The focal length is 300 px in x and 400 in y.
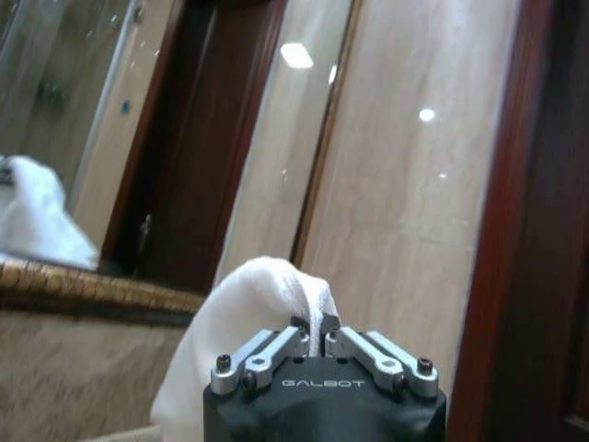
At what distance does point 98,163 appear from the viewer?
153.7cm

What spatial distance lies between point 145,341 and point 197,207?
0.87 m

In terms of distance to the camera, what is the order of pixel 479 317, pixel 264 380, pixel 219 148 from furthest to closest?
pixel 219 148, pixel 479 317, pixel 264 380

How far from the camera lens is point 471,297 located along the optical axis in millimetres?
609

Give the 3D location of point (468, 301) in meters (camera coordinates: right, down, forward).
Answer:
(0.351, 0.119, 0.613)

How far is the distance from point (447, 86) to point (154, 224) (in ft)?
4.03

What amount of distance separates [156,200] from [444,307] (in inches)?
48.92

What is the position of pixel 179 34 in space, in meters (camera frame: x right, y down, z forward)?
(-0.581, -0.694, 1.442)

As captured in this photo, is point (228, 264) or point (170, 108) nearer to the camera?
point (228, 264)

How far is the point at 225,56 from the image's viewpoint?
1.35m

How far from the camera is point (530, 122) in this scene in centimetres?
62.2

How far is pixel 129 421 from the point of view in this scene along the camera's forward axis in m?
0.38

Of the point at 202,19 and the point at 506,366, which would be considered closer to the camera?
the point at 506,366

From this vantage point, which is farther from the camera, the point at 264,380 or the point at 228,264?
the point at 228,264

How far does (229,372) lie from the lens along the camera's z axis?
4.73 inches

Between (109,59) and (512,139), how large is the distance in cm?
185.9

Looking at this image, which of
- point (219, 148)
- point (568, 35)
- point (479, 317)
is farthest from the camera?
point (219, 148)

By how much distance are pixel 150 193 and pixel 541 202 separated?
145.2 cm

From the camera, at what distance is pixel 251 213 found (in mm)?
925

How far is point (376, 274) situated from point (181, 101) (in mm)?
1186

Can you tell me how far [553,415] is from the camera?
22.85 inches

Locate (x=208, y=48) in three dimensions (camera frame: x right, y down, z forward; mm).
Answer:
(-442, -643, 1443)

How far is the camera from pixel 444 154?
0.71m
